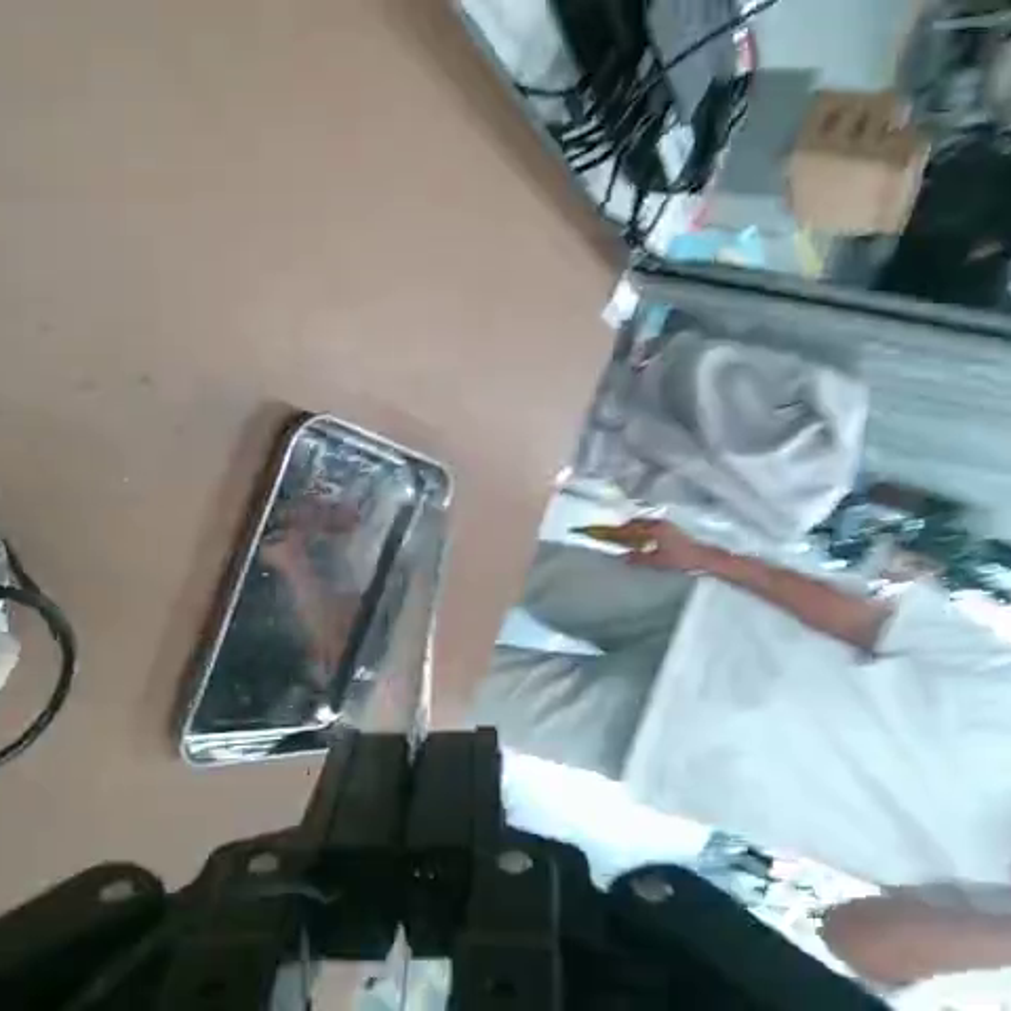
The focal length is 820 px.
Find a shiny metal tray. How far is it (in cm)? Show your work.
Pixel: (314, 647)
Opposite edges: (293, 753), (378, 436)
Apparent size = √((378 - 293)² + (753 - 436)²) = 328 px
Actual size ≈ 27.2 cm
Distance = focal length · actual size / apparent size = 820 · 27.2 / 328 = 68.0 cm
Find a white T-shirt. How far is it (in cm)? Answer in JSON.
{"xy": [936, 759], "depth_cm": 109.8}
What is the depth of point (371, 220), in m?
0.567
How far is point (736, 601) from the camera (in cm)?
128.6
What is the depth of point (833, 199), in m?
2.479
